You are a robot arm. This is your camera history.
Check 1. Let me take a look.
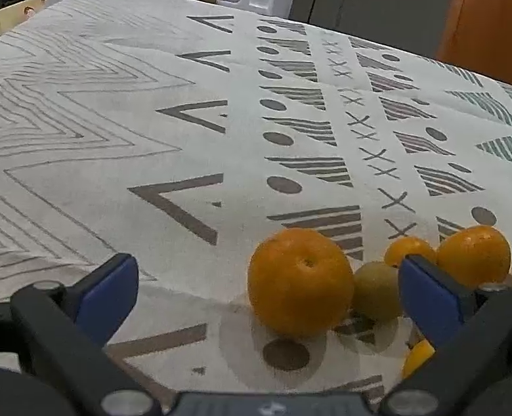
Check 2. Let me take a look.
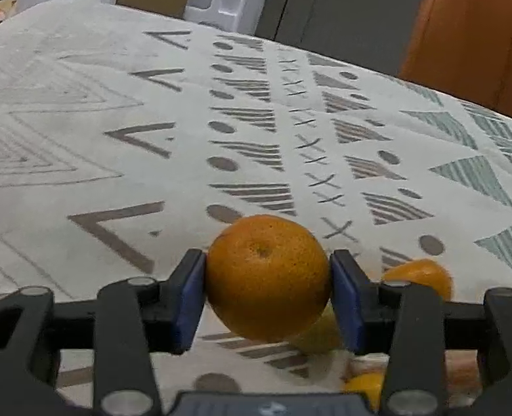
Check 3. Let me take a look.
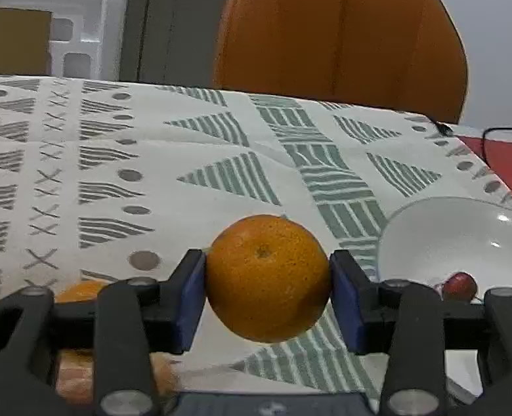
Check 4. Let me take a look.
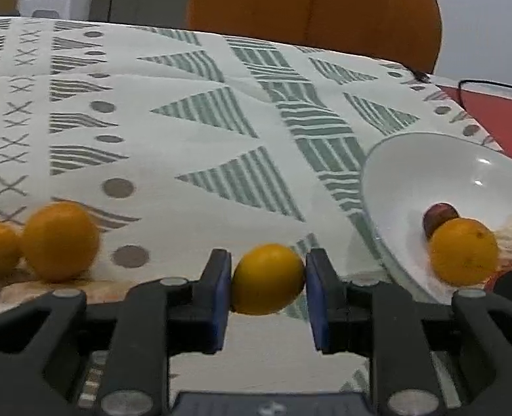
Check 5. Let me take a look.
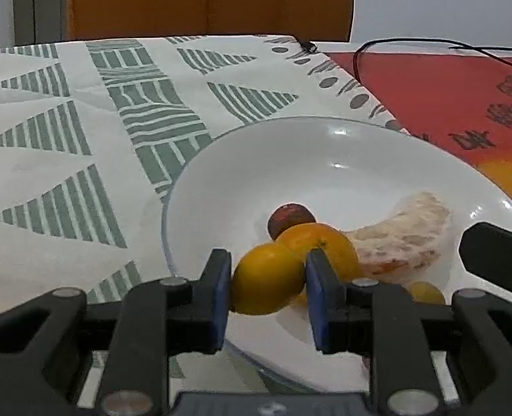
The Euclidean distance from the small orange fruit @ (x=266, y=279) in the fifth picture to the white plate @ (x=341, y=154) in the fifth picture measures 190 millimeters.
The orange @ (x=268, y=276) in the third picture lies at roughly 126 millimeters from the camera.
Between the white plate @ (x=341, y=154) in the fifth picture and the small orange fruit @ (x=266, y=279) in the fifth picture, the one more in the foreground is the small orange fruit.
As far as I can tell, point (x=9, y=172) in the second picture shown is 228 millimeters from the camera.
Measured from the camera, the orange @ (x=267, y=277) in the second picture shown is 127 millimeters away.
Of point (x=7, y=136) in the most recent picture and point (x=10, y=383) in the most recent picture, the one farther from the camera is point (x=7, y=136) in the most recent picture.
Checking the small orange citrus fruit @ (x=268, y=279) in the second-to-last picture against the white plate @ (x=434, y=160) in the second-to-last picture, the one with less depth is the small orange citrus fruit.
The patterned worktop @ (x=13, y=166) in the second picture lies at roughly 233 millimeters from the camera.
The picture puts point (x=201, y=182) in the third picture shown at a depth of 367 millimeters.
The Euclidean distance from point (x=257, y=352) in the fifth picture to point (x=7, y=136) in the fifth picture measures 238 millimeters.
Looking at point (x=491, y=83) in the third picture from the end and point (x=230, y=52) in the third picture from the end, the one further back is point (x=491, y=83) in the third picture from the end.
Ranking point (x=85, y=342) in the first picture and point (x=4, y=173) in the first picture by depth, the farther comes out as point (x=4, y=173) in the first picture.
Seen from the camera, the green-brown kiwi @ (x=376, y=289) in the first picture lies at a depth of 195 millimeters.
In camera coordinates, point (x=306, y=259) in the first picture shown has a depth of 176 millimeters.
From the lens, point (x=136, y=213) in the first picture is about 214 millimeters away.
